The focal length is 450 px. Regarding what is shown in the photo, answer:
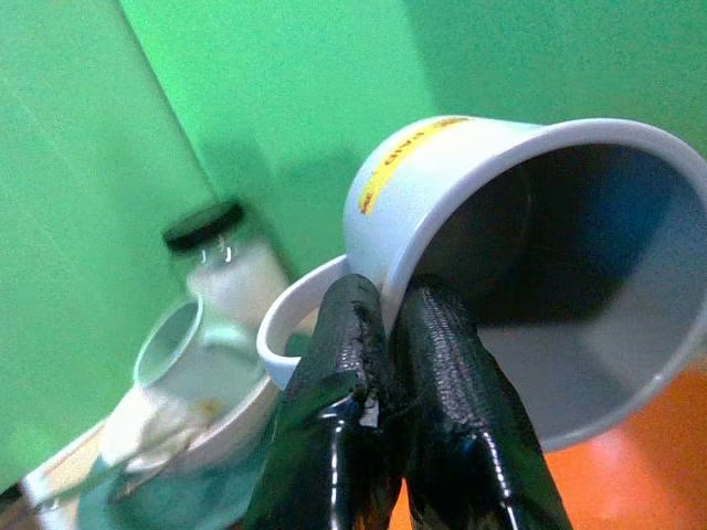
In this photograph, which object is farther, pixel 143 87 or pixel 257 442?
pixel 143 87

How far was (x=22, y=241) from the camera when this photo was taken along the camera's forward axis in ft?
1.46

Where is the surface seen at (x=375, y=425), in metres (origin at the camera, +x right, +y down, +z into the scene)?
(0.003, 0.022, 0.060)

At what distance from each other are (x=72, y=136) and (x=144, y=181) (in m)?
0.08

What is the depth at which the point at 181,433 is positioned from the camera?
0.32 meters

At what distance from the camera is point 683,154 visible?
0.267 feet

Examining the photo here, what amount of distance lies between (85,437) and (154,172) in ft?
0.99

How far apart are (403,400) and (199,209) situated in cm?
52.8

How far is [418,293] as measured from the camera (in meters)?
0.09

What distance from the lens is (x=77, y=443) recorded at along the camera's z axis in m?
0.48

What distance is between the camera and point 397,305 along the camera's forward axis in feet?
0.29

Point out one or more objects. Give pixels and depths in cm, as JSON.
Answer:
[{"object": "grey mug", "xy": [519, 266], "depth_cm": 15.8}]

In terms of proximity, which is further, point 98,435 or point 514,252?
point 98,435

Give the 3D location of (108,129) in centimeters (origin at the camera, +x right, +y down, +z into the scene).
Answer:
(-26.8, -14.3, 48.7)

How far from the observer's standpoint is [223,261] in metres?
0.47

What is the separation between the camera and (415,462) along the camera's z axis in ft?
0.21

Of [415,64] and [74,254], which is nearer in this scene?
[415,64]

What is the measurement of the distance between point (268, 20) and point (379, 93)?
11.3 centimetres
